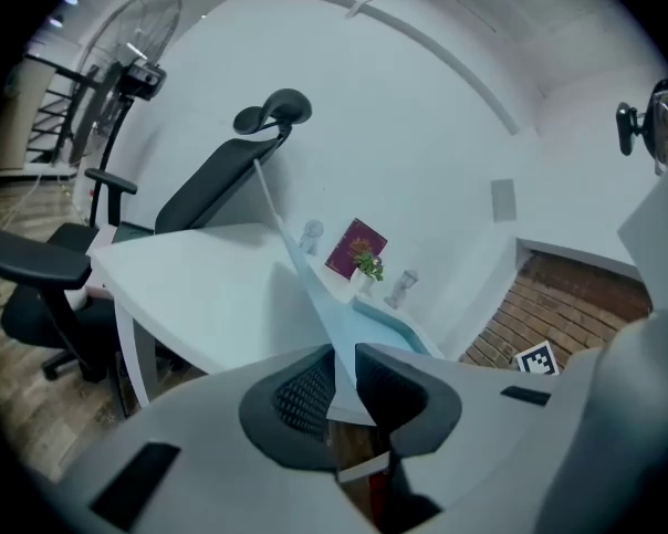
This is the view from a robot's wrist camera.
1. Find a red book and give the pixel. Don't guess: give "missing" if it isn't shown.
(355, 248)
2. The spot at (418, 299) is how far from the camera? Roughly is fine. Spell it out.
thirty-one inches
